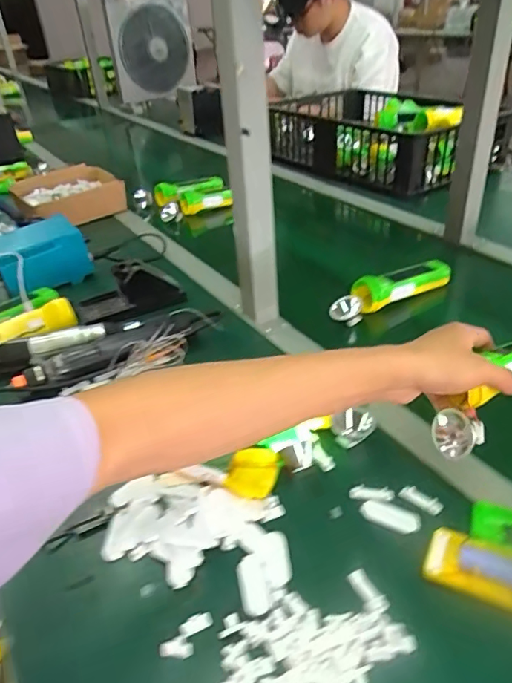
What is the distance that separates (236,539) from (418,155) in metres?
1.042

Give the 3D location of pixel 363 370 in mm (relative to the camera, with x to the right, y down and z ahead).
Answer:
(85, 23, 403)

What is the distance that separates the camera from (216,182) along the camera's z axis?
1.282 meters

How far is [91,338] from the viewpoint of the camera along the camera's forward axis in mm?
698

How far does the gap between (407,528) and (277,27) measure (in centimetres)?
199.2

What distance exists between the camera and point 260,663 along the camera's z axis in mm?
368

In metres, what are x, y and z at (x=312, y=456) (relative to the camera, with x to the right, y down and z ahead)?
(0.057, 0.118, 0.520)

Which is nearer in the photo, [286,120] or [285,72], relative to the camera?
[286,120]

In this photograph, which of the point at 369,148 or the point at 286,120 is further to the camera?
the point at 286,120

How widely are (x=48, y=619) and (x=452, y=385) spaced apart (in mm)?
383

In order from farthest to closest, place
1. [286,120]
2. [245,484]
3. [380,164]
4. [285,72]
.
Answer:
[285,72] > [286,120] > [380,164] > [245,484]

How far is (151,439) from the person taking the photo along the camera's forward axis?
362 mm

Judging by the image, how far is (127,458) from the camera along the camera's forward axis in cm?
35.7

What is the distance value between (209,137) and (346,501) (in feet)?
5.724

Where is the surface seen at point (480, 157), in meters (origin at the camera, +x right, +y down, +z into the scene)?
(0.381, -0.312, 0.865)

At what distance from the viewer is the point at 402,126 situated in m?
1.278

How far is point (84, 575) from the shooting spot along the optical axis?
442 mm

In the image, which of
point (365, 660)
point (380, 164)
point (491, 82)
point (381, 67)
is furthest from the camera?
point (381, 67)

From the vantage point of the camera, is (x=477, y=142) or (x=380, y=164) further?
(x=380, y=164)

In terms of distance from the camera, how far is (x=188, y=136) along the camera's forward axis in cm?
195.9

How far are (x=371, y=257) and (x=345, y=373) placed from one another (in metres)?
1.128

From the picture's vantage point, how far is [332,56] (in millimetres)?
2013

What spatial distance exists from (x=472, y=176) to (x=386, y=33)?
1.268 m
